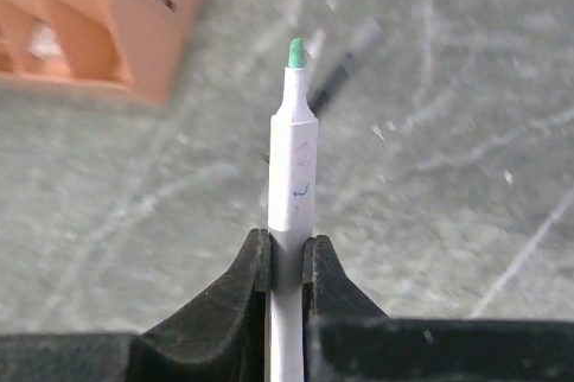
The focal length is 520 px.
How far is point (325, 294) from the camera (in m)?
0.10
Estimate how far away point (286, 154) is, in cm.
13.6
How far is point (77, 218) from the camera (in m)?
0.47
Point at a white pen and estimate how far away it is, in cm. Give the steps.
Position in the image: (294, 122)
Edge pixels: (268, 224), (313, 226)
Size in the image = sqrt((313 - 268)^2 + (226 - 224)^2) = 45 px
Physical size: about 1.2 cm
Depth = focal length * physical size / size in the image = 520 * 1.2 / 45 = 13.9 cm
